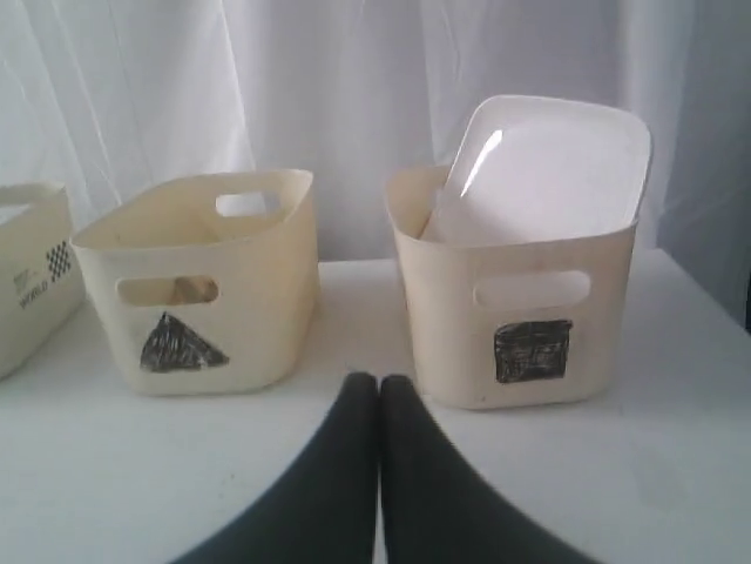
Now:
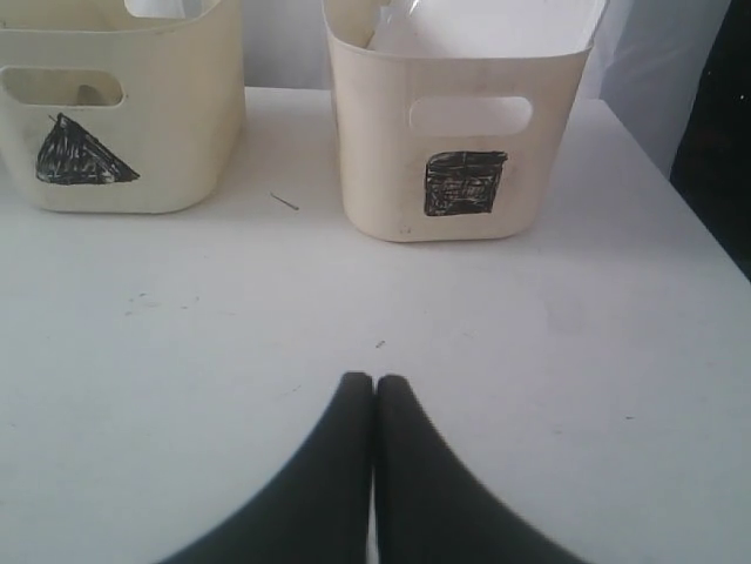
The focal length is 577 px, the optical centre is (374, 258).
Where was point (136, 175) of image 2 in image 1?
[227, 359]
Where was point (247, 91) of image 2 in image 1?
[320, 266]
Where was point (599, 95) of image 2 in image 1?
[656, 243]
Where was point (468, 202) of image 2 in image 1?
[540, 369]
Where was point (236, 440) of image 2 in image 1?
out of view
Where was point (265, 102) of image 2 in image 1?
[336, 274]
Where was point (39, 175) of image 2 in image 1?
[142, 366]
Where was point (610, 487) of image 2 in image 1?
out of view
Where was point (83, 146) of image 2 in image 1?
[182, 338]
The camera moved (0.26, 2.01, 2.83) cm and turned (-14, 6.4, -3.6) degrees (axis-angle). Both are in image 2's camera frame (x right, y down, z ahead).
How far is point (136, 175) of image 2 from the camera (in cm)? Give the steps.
In image 1: (227, 359)
Lens distortion: small
With the camera's turn undone = (227, 359) rotated by (14, -6.4, 3.6) degrees = (156, 206)
Parallax in y = 206 - 175 = 31 px
Pixels from centre = 206 - 258 = -52 px
Depth = (focal length * move down - pixels from centre * move ahead) / parallax = (577 * 2.01 - (-52) * 2.83) / 31 = (1159.77 - (-147.16)) / 31 = 1306.93 / 31 = 42.2 cm
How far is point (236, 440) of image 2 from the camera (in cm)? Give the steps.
In image 1: out of view, so can't triangulate
Estimated depth: about 29.5 cm
